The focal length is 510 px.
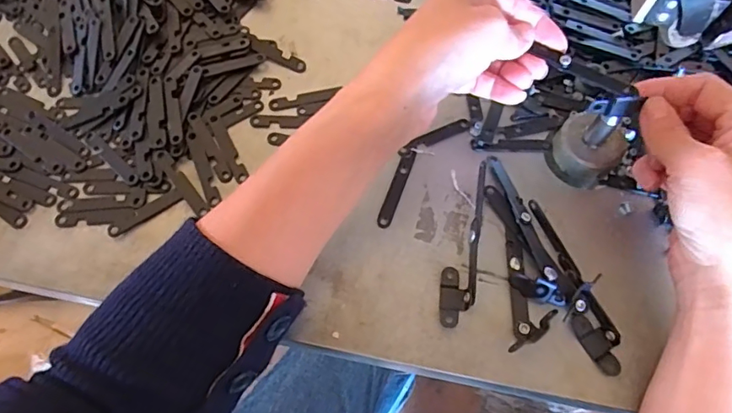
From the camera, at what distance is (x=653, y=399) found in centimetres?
25.1

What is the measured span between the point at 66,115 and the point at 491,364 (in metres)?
0.305

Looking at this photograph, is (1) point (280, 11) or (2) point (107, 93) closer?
(2) point (107, 93)

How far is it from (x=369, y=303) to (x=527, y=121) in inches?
6.31

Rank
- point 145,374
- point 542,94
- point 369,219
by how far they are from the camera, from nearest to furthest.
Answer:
1. point 145,374
2. point 369,219
3. point 542,94

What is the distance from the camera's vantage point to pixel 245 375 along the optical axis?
242mm

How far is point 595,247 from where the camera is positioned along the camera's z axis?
30.3 cm

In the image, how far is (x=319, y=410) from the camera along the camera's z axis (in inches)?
20.51

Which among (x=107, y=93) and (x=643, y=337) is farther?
(x=107, y=93)

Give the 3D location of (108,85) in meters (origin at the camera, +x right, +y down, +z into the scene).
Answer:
(-0.168, -0.079, 0.334)

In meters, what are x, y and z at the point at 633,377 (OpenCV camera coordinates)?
(0.144, 0.092, 0.271)

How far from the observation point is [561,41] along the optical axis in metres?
0.280

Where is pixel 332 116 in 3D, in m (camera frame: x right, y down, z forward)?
(-0.015, -0.040, 0.226)

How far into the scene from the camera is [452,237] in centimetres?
30.2

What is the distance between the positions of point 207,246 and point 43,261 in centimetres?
13.1

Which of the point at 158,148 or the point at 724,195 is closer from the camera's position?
the point at 724,195

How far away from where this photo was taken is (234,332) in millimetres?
233

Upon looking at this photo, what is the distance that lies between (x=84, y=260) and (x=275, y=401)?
0.296 meters

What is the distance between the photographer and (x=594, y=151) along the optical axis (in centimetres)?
31.1

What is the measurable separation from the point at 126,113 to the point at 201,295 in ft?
0.528

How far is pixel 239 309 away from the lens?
233mm

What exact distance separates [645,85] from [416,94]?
0.135 m

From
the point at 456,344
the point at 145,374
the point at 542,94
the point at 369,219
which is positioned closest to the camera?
the point at 145,374
